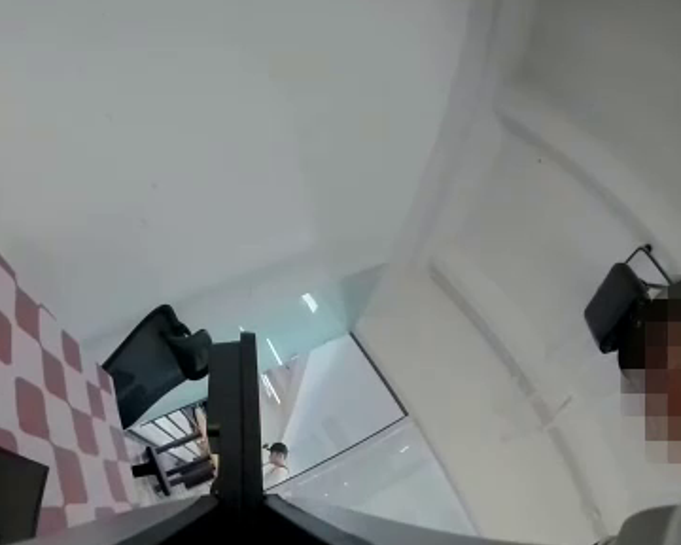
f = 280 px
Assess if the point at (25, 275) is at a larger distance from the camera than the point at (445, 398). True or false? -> false
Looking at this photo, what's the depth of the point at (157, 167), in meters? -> 0.87 metres
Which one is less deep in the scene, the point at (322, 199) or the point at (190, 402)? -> the point at (322, 199)
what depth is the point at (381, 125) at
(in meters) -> 1.45 metres
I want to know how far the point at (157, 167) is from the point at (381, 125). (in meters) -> 1.05 metres
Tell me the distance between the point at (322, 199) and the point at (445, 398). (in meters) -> 1.87 metres
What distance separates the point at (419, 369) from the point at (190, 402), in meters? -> 2.02 metres
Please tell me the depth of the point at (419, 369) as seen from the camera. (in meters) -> 2.46 metres
